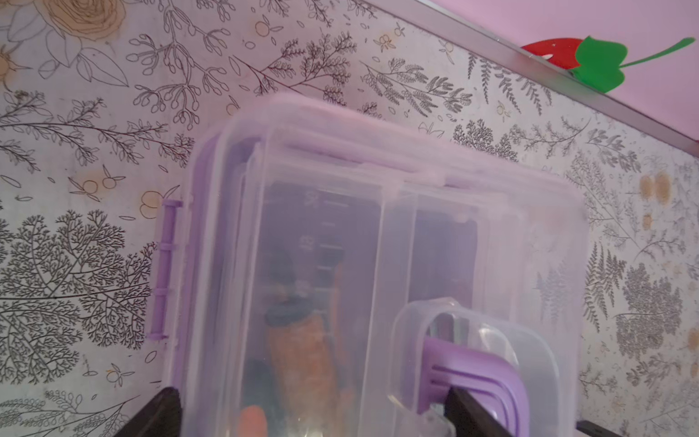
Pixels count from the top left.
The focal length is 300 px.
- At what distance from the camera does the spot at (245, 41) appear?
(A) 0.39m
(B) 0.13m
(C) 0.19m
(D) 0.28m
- C
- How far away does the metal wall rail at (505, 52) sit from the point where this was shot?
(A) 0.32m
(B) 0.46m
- A
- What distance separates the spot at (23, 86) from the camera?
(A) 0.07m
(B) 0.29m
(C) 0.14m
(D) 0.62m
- C
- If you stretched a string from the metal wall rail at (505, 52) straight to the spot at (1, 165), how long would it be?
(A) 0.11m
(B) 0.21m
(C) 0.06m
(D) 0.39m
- D
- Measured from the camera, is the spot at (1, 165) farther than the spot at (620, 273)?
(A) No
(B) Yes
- A
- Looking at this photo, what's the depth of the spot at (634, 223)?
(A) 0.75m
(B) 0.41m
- B
